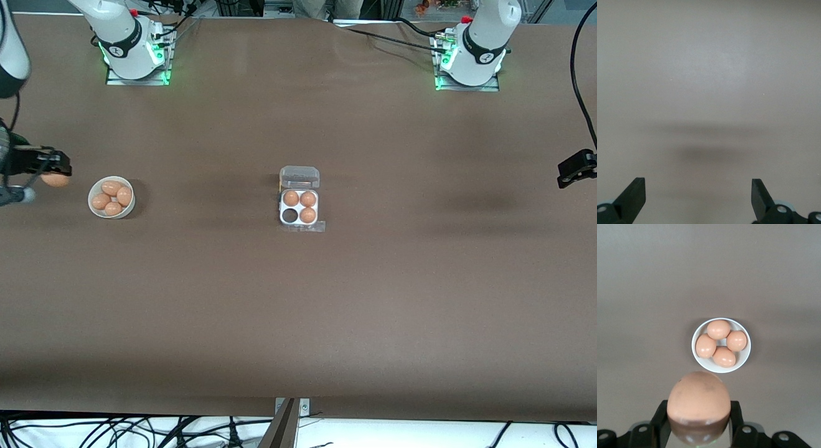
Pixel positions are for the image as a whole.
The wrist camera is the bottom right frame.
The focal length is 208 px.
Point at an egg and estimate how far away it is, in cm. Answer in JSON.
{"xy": [699, 400], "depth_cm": 13.7}
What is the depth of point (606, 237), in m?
0.402
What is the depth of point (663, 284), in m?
0.429
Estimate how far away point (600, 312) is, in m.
0.454
